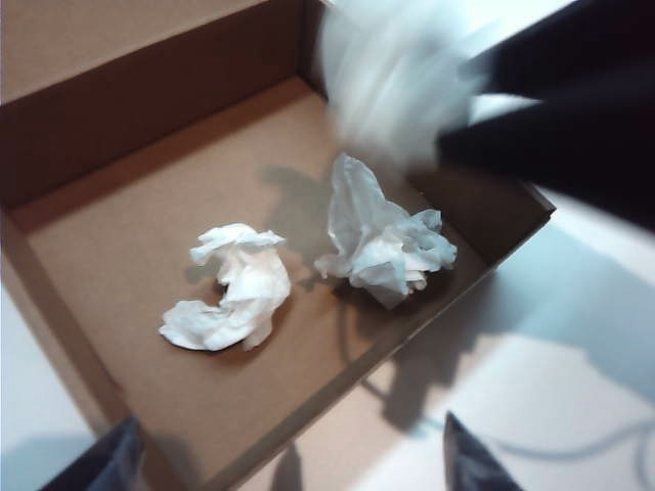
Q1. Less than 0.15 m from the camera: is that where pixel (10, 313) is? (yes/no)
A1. No.

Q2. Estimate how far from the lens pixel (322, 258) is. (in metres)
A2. 0.234 m.

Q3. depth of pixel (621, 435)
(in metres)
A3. 0.236 m.

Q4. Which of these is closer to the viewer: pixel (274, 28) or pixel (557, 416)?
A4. Pixel (557, 416).

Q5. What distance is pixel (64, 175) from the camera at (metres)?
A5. 0.251 m.

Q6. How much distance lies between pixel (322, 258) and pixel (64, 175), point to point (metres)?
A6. 0.147 m.

